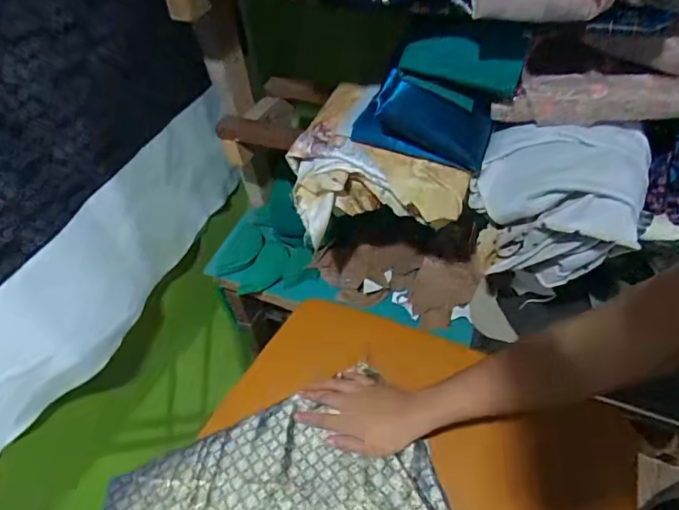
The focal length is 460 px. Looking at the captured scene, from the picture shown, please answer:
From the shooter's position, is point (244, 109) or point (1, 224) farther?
point (244, 109)

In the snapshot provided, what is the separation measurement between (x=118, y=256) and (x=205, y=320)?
1.342 ft

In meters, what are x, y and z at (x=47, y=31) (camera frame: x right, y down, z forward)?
(-0.350, -0.267, 0.556)

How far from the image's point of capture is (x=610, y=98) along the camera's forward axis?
0.49 meters

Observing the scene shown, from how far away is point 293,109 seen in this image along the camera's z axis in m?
0.92

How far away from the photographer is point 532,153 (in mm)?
534

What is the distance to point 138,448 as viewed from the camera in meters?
0.97

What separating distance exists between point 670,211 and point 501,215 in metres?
0.19

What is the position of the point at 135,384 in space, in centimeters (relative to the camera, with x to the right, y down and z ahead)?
(-42.6, 26.9, 96.8)

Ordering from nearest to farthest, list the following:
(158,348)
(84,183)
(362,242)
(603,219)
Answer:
(603,219), (84,183), (362,242), (158,348)

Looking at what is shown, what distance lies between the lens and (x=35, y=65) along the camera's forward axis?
0.55 metres

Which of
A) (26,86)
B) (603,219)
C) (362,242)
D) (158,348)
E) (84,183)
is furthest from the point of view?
(158,348)

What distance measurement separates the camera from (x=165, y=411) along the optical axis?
1.06 m

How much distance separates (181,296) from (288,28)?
602 mm

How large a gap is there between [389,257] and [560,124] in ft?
1.35

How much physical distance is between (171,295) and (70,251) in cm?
35.0

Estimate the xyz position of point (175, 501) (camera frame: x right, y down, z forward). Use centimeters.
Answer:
(-17.6, 26.4, 49.8)

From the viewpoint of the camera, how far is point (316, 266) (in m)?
0.85

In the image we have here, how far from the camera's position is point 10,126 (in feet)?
1.77

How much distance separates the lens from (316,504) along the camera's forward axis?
1.622ft

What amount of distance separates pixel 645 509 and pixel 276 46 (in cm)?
80.0

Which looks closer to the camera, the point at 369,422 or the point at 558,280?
the point at 369,422

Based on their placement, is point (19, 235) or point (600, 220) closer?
point (600, 220)
